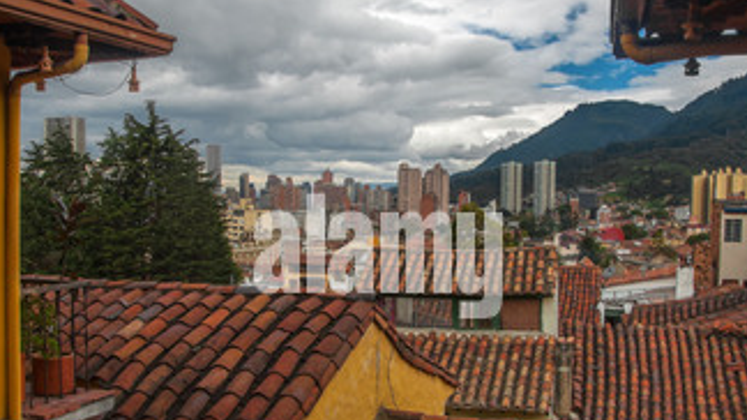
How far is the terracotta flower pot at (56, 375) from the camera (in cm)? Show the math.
Opposite edges: (31, 374), (74, 374)
Physical size ≈ 28.5 cm
Size in the image = 74 - 31 = 43 px
Focal length ≈ 700 px
Depth = focal length · physical size / size in the image = 700 · 28.5 / 43 = 464.0 cm
